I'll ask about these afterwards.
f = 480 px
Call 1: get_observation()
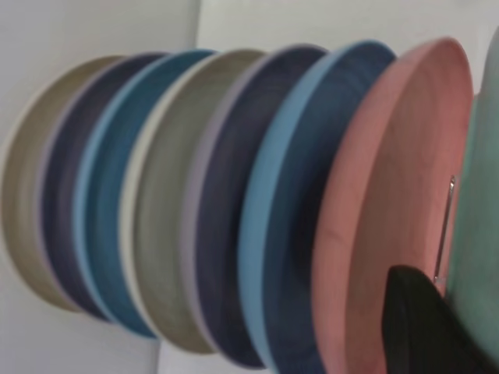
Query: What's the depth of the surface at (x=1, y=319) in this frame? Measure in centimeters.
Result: About 45.0 centimetres
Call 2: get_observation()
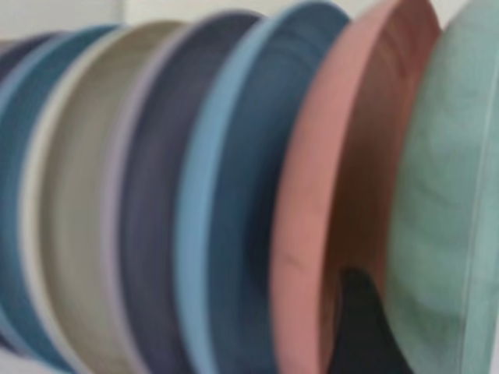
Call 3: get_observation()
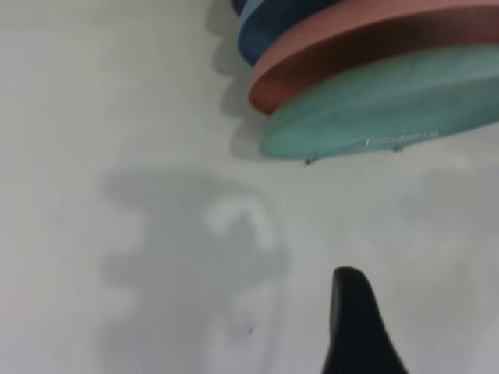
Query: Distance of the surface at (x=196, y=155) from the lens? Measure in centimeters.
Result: About 39.1 centimetres
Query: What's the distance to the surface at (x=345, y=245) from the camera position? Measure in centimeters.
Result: About 40.6 centimetres
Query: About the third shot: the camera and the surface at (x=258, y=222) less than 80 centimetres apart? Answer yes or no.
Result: Yes
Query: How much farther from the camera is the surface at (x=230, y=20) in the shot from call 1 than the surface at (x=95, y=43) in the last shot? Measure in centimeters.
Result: 10.3 centimetres
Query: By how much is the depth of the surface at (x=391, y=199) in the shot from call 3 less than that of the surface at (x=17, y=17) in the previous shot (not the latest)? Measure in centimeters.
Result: 10.3 centimetres
